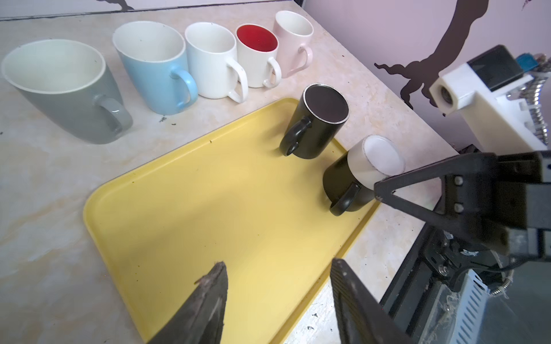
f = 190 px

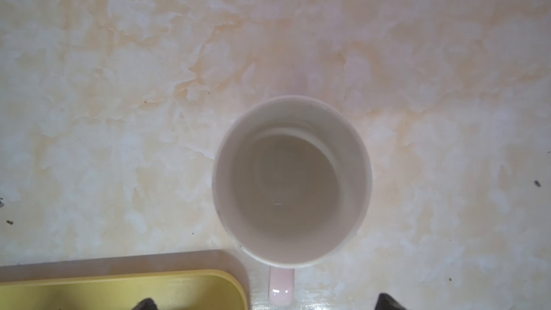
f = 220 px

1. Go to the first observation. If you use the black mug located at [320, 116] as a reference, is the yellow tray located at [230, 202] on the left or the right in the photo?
left
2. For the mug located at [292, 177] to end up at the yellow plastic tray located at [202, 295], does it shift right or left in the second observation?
left
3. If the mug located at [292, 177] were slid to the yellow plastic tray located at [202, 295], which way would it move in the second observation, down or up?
down
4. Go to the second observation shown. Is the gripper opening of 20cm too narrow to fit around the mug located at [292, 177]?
no
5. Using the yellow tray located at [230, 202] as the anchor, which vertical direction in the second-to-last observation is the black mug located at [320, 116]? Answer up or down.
up
